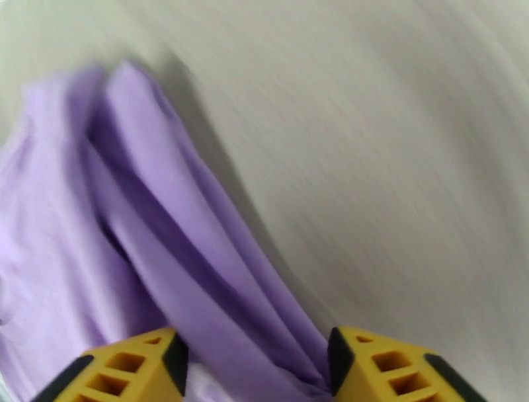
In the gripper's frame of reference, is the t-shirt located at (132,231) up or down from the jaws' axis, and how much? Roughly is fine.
3 cm up
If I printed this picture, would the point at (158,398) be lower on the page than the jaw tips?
Yes
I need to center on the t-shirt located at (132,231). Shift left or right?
Left
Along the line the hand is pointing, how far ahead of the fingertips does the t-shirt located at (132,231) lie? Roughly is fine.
Roughly 2 cm
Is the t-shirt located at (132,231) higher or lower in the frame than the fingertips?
Higher
